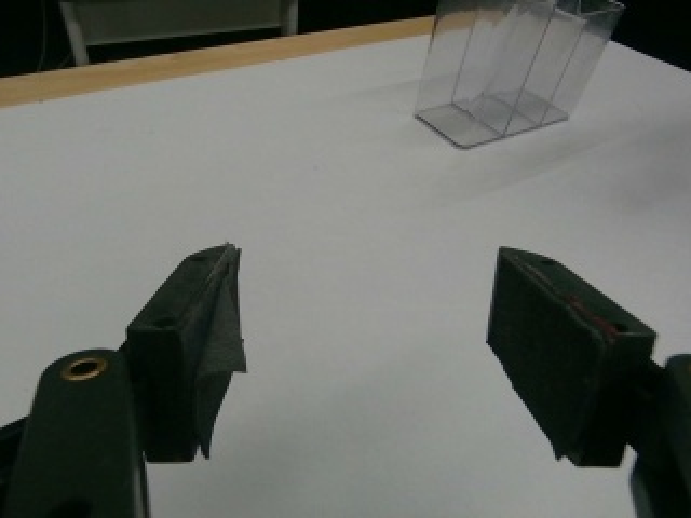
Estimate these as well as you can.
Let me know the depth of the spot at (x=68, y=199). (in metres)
Somewhere near 0.256 m.
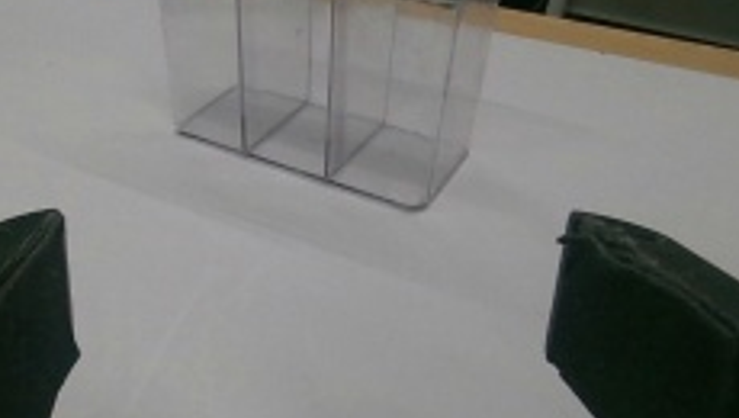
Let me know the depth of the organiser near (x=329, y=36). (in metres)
Somewhere near 0.252 m.
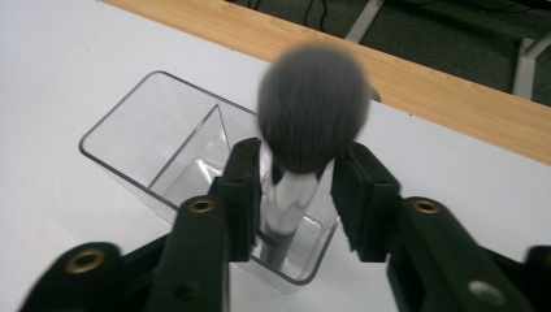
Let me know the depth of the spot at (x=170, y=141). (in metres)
Somewhere near 0.192 m.
